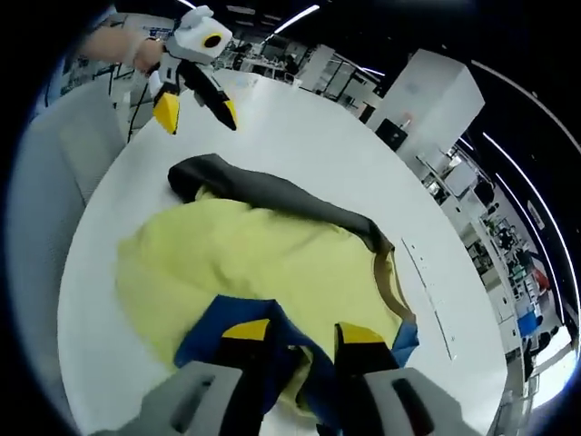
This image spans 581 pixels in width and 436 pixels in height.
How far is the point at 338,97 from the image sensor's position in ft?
16.033

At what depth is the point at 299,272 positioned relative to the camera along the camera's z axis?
21.2 cm

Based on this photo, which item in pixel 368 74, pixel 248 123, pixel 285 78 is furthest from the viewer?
pixel 368 74

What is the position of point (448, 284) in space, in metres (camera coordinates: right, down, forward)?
(0.374, 0.131, 0.364)

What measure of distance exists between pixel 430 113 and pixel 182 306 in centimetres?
293.9

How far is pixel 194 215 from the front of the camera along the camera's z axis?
174 mm

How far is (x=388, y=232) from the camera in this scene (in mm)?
367

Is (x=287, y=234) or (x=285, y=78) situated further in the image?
(x=285, y=78)

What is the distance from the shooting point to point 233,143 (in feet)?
1.078

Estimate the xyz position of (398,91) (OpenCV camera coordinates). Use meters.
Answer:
(1.526, -2.198, 2.069)

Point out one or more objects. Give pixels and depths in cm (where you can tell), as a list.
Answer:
- blue sleeve (300, 354)
- shirt (263, 263): 19.9 cm
- table (300, 136): 47.9 cm

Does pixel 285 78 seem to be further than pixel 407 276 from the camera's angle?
Yes

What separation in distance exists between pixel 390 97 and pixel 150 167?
3316 mm

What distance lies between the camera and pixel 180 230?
159 mm

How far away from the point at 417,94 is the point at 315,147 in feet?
9.074

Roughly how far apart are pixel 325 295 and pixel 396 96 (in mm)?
3248

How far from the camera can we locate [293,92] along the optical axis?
3.272ft

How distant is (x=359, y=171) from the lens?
0.500 metres
